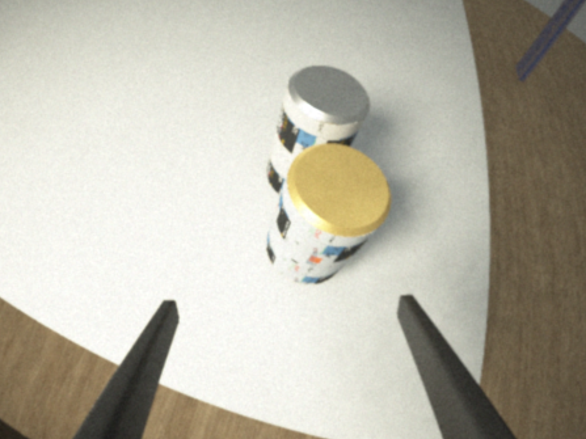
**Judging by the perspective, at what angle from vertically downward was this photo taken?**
30°.

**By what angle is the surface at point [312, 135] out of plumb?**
0°.

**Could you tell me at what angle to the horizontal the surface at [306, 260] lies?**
90°.

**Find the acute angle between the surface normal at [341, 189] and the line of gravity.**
0°.

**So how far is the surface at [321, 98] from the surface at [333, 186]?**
0.07 meters.

